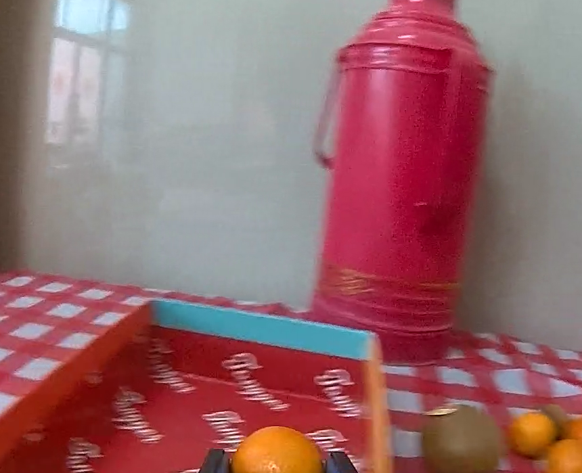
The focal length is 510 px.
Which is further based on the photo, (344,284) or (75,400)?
(344,284)

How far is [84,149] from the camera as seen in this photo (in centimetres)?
61.5

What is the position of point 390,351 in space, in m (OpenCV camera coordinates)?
(0.089, 0.101, 0.438)

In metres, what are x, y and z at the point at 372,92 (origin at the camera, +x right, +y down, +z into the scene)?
(0.070, -0.127, 0.425)

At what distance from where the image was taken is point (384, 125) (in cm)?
42.2

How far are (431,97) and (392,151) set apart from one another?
2.29 inches

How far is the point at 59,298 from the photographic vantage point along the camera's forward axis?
51.0 cm

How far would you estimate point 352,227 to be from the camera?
44.7 centimetres

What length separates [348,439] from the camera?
0.997 feet

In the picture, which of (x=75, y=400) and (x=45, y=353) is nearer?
(x=75, y=400)

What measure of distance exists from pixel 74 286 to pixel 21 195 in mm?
189

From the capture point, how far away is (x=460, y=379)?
424 millimetres

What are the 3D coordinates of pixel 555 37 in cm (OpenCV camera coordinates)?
(31.5, -25.8, 52.4)

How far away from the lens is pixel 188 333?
1.190 feet

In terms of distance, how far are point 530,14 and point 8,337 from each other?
25.98 inches

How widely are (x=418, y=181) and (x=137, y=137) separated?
0.358 metres

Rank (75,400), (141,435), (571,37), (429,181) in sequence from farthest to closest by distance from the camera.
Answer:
(571,37) → (429,181) → (141,435) → (75,400)

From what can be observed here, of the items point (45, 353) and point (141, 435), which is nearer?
point (141, 435)

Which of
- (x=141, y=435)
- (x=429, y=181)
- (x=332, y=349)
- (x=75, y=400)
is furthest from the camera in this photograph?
(x=429, y=181)

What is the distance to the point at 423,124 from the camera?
407 mm

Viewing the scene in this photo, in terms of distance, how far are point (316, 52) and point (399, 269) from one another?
28.5cm

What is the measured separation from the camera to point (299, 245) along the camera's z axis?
1.956 feet

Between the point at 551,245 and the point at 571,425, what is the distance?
30.5cm
